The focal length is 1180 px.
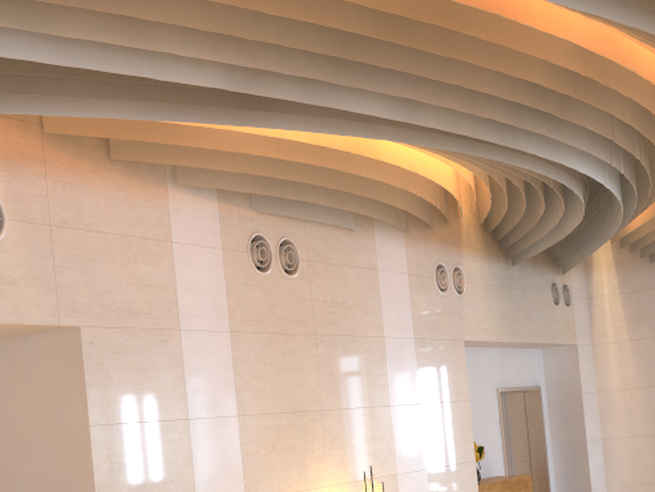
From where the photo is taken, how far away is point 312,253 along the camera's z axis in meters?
10.3

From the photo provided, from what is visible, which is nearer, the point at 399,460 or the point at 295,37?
the point at 295,37

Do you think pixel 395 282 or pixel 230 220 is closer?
pixel 230 220

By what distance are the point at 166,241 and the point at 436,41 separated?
114 inches

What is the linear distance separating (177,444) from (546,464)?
322 inches

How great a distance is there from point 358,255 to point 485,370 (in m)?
3.86

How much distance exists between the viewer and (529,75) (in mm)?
7259

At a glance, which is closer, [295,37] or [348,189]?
[295,37]

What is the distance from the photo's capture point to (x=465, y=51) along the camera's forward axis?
22.2ft

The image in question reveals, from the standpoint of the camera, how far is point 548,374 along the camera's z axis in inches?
618

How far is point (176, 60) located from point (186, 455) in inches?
137

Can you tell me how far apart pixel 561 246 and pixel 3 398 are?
323 inches

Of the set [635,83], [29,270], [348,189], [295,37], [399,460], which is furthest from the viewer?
[399,460]

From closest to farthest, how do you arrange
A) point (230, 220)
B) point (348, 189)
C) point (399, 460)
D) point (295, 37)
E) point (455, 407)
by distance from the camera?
point (295, 37)
point (230, 220)
point (348, 189)
point (399, 460)
point (455, 407)

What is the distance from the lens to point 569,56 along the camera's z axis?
7.41 meters

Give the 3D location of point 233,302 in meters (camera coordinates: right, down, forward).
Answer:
(-0.73, 0.44, 9.18)

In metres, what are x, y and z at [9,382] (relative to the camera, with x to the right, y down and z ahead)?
(-2.16, 0.93, 8.03)

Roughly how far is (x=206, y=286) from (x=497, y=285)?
5.45m

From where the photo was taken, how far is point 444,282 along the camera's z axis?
487 inches

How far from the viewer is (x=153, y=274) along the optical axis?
332 inches

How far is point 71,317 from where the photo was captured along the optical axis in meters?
7.67

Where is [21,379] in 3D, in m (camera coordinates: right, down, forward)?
(-2.06, 0.90, 7.98)

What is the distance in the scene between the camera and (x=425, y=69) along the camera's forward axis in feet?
22.0
